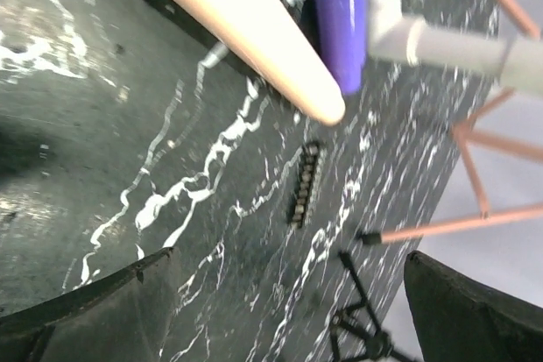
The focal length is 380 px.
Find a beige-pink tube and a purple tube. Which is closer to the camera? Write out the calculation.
Beige-pink tube: pixel (247, 20), depth ≈ 16.6 cm
Purple tube: pixel (342, 16), depth ≈ 23.4 cm
Comparison: 16.6 < 23.4
Closer to the camera: beige-pink tube
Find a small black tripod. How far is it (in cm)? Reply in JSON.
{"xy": [378, 344], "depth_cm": 44.2}
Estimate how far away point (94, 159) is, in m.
0.167
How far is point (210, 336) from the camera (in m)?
0.299
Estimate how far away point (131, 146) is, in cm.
18.0
